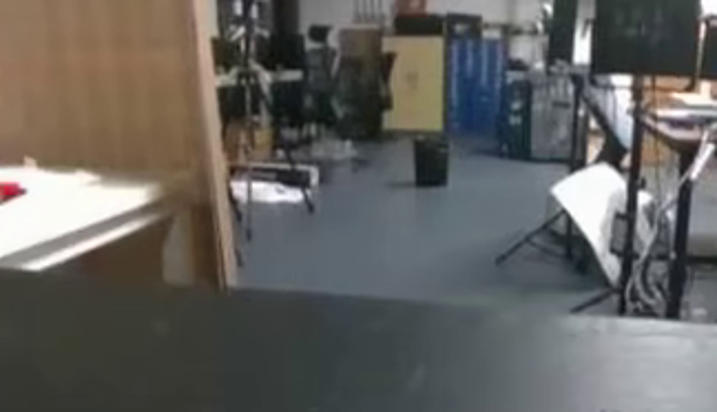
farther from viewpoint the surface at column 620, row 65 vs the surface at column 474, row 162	The surface at column 474, row 162.
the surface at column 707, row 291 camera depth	9.7 ft.
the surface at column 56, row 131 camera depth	5.3 ft.
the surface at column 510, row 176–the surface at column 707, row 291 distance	9.4 ft.
